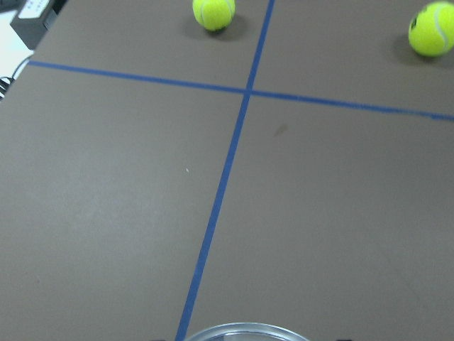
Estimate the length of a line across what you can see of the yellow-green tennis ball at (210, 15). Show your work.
True size ≈ 6.4 cm
Edge pixels: (194, 15), (233, 15)
Size in pixels = 233 − 194 = 39 px
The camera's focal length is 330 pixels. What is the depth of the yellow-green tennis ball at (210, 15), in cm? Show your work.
Depth = focal length × true size / size in pixels = 330 × 6.4 / 39 = 54.2 cm
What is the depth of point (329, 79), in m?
0.499
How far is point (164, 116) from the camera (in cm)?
49.6
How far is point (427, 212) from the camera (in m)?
0.388
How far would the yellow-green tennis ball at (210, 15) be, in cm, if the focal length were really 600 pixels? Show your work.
Depth = focal length × true size / size in pixels = 600 × 6.4 / 39 = 98.5 cm
